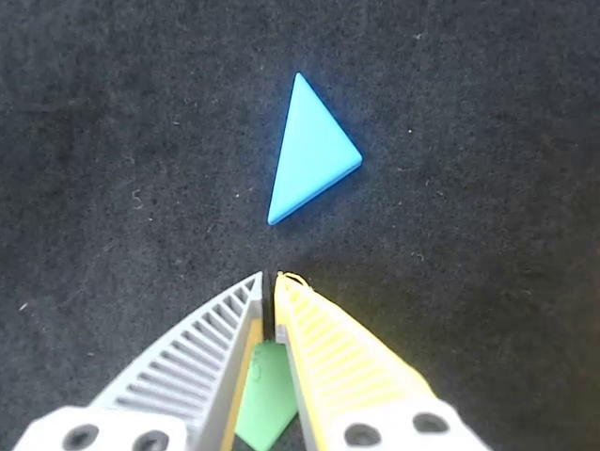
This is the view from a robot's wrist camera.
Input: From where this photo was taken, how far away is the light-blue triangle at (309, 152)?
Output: Roughly 0.126 m.
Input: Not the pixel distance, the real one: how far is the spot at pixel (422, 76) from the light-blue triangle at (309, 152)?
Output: Close to 0.044 m.
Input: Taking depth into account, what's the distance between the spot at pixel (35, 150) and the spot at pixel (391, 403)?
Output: Just about 0.135 m.
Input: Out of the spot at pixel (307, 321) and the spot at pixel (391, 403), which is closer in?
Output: Closer: the spot at pixel (391, 403)
